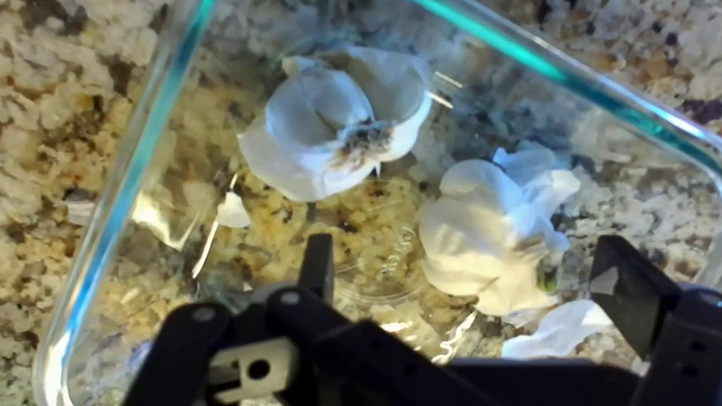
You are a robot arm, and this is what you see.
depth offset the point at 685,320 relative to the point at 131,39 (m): -0.077
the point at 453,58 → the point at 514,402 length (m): 0.129
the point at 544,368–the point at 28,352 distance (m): 0.210
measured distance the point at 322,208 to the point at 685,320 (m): 0.126
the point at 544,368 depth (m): 0.093
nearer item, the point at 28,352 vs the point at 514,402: point at 514,402
